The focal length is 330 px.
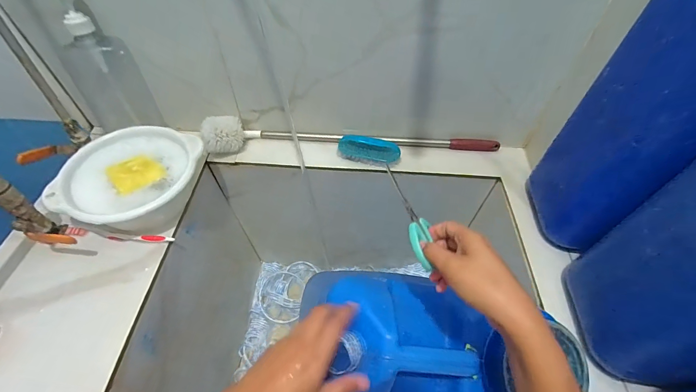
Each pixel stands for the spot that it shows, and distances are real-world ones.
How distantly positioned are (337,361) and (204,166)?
0.478 meters

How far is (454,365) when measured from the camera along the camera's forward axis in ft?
1.257

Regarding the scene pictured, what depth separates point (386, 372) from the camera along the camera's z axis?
35.6 cm

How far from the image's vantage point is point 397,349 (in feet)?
1.181

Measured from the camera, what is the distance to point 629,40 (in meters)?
0.397

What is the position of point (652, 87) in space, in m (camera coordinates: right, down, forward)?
(0.333, -0.118, 0.360)

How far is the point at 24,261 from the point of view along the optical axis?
0.521 meters

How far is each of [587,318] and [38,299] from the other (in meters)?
0.778

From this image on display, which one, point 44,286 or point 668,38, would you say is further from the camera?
point 44,286

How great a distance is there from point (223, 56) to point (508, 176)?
580 millimetres

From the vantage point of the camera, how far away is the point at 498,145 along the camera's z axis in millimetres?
675

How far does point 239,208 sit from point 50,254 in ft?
1.124

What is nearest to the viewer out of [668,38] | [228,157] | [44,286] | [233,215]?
[668,38]

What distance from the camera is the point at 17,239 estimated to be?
53.8 cm

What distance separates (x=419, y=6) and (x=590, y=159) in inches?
12.97

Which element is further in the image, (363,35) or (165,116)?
(165,116)

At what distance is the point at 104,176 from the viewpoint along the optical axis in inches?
21.19

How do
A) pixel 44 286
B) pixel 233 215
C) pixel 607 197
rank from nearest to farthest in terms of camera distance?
pixel 607 197
pixel 44 286
pixel 233 215

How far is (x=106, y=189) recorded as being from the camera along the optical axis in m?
0.526

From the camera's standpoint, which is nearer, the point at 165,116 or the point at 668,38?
the point at 668,38

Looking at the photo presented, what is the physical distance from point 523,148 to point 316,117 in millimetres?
437

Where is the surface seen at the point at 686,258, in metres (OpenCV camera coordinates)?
(0.322, 0.059, 0.312)

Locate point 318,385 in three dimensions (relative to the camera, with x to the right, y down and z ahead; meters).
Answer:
(-0.027, 0.178, 0.309)
